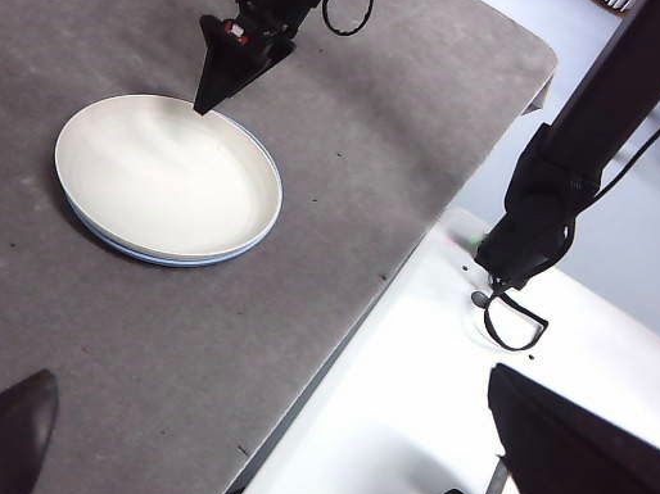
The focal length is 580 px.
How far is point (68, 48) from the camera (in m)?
0.64
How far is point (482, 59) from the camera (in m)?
0.86
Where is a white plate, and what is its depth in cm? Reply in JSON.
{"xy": [176, 184], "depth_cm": 55.2}
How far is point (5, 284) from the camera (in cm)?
45.4
